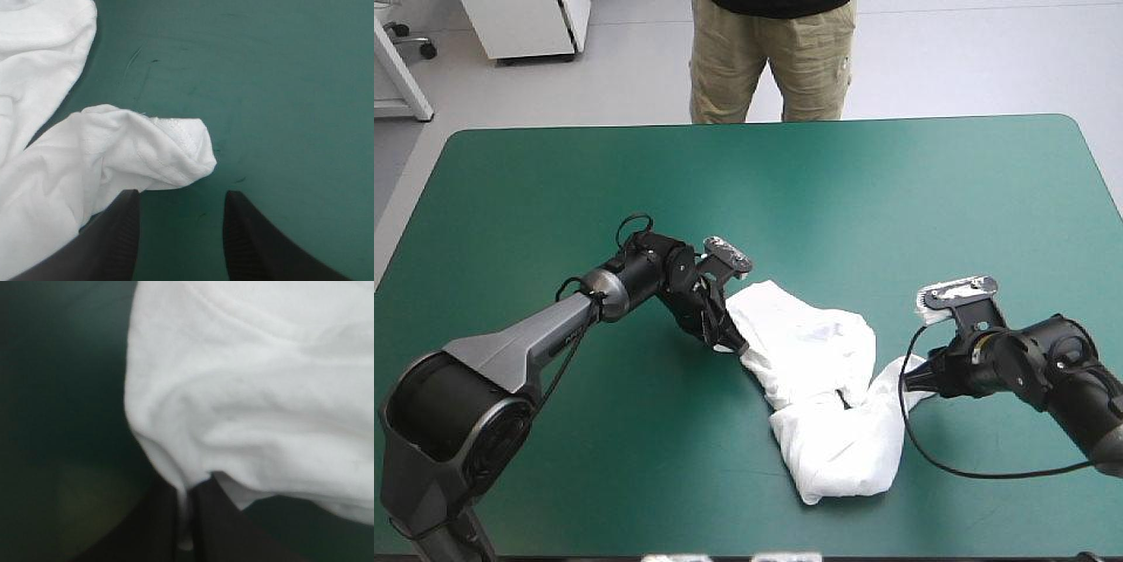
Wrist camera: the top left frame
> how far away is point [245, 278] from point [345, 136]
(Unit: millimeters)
The distance is about 147 millimeters.
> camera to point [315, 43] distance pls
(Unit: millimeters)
Depth: 207 millimeters.
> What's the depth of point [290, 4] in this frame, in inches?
8.2 inches, roughly.
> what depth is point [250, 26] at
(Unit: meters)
Around 0.205 meters.
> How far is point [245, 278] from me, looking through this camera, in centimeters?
Approximately 9.2 centimeters.
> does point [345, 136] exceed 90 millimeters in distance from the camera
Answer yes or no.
yes
